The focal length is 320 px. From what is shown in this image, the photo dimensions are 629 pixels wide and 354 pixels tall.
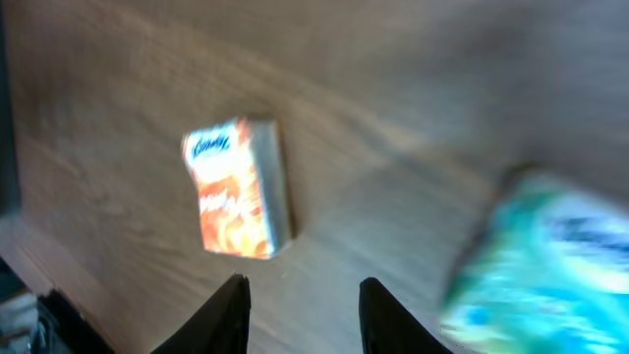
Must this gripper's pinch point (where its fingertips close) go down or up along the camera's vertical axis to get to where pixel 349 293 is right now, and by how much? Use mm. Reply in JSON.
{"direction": "down", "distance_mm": 32}

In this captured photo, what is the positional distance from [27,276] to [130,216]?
1.006 feet

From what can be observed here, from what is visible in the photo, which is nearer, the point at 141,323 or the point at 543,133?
the point at 543,133

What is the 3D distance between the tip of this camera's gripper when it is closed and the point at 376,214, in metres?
0.077

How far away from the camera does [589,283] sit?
0.100m

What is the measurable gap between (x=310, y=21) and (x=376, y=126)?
0.061m

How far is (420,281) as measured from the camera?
160mm

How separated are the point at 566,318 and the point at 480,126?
2.91 inches

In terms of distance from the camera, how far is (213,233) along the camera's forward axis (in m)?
0.183

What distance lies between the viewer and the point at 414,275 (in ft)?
0.525

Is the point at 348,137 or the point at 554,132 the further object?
the point at 348,137

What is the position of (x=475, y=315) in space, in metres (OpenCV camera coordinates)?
(0.063, 0.054, 0.123)

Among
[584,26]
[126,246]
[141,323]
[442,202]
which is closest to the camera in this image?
[584,26]

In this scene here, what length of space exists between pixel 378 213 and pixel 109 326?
1.156 ft

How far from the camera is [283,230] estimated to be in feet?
0.587

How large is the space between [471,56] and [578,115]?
44 mm

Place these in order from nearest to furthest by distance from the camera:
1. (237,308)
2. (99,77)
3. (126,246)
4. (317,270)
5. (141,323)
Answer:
(237,308), (317,270), (99,77), (126,246), (141,323)

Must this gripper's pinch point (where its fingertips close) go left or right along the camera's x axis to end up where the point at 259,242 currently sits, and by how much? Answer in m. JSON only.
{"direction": "left", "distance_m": 0.027}

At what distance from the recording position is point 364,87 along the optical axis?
0.150 m

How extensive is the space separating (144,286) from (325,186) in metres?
0.223

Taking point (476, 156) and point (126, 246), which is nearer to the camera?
point (476, 156)

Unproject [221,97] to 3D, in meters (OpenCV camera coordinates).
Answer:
(-0.055, -0.047, 0.193)

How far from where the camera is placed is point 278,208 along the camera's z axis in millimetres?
176

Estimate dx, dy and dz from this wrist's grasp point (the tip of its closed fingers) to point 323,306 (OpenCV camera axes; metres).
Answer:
(0.008, 0.045, 0.099)

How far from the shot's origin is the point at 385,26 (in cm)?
13.9

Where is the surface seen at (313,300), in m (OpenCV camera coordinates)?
(0.001, 0.077, 0.197)

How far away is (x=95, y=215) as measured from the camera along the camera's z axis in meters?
0.305
